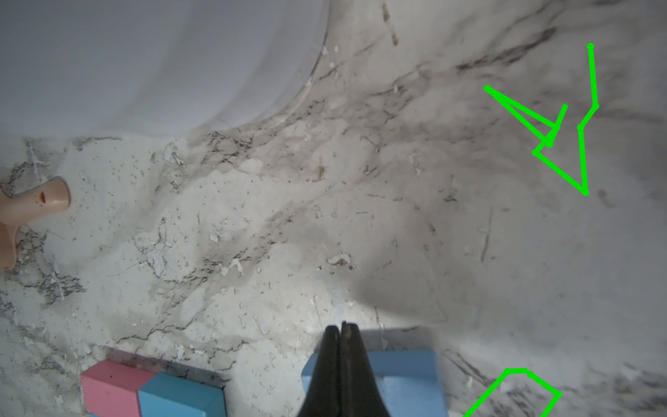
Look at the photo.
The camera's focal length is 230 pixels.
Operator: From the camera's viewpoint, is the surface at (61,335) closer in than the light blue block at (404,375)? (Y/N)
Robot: N
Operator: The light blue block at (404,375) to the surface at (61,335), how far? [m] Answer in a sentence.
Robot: The segment joining the light blue block at (404,375) and the surface at (61,335) has a length of 0.285 m.
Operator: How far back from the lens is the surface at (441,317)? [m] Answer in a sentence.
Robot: The surface at (441,317) has a depth from the camera of 0.100 m.
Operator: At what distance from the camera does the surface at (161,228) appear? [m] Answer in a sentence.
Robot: Looking through the camera, the surface at (161,228) is about 0.147 m away.
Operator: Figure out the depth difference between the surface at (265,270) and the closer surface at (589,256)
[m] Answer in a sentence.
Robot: Subtracting the depth of the surface at (589,256) from that of the surface at (265,270) gives 0.044 m.
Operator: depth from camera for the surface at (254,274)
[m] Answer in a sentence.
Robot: The depth of the surface at (254,274) is 0.128 m.
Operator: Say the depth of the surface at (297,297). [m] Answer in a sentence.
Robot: The depth of the surface at (297,297) is 0.121 m.
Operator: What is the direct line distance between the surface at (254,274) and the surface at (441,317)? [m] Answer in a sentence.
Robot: The real-world distance between the surface at (254,274) and the surface at (441,317) is approximately 0.094 m.
